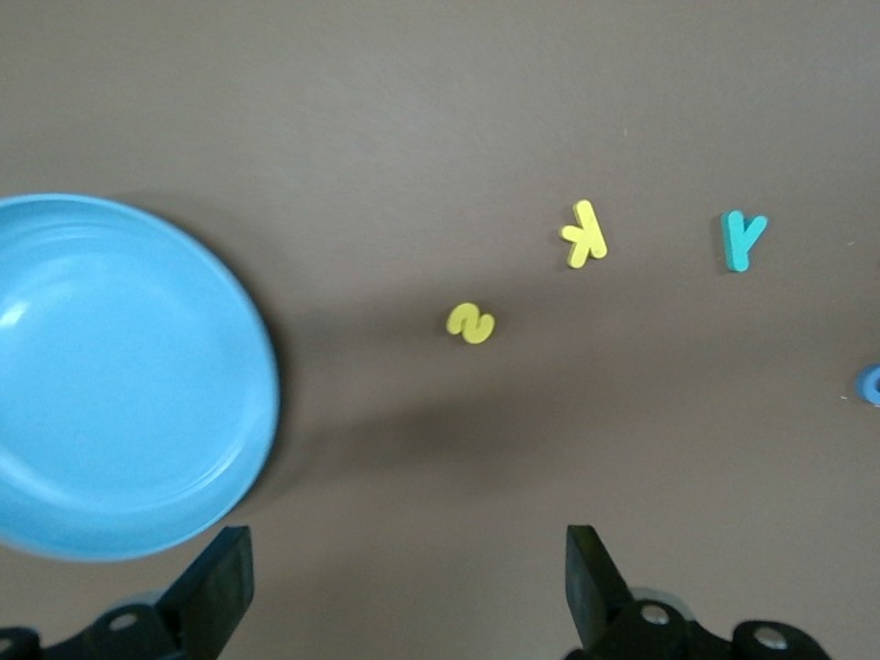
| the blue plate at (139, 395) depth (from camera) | 29.5 cm |
